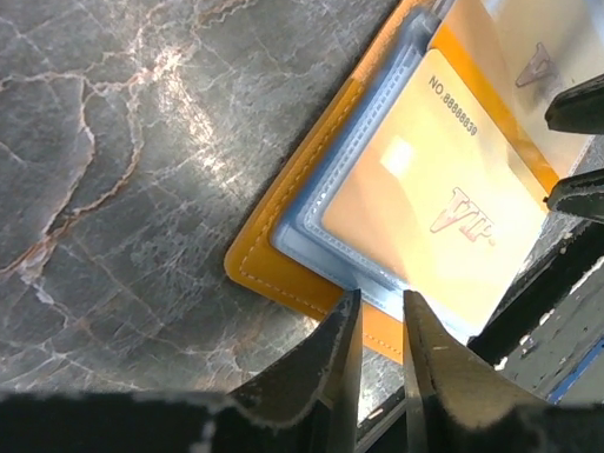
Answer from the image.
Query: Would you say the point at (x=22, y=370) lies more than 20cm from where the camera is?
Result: no
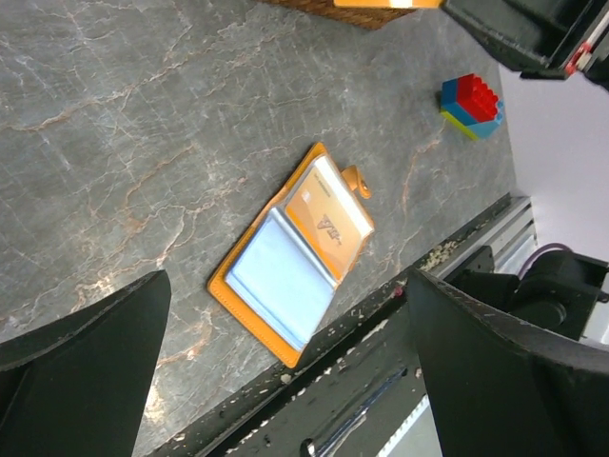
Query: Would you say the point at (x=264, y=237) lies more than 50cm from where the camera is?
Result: no
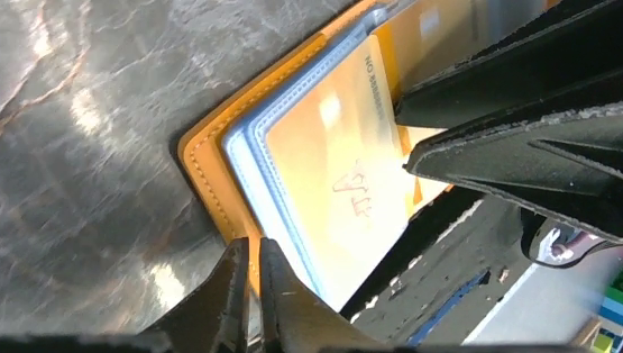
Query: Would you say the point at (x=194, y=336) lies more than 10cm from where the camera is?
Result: no
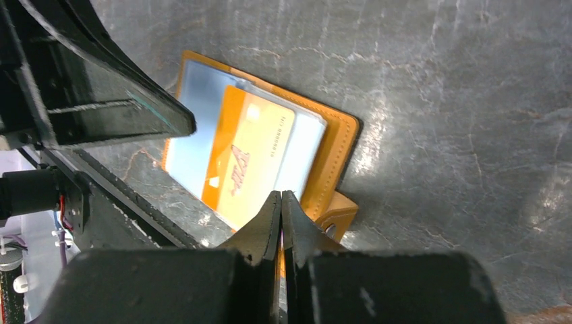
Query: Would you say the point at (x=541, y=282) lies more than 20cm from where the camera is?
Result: no
